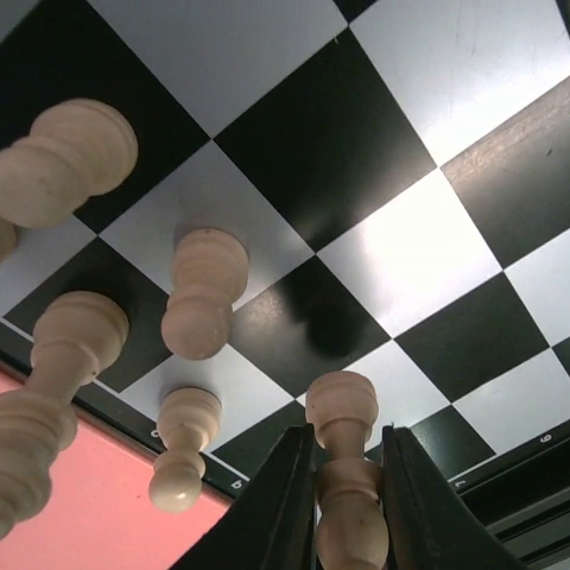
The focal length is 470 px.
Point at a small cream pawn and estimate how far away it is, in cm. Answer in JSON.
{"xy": [190, 410], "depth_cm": 11.4}
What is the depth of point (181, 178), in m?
0.090
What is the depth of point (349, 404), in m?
0.103
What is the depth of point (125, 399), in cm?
11.9
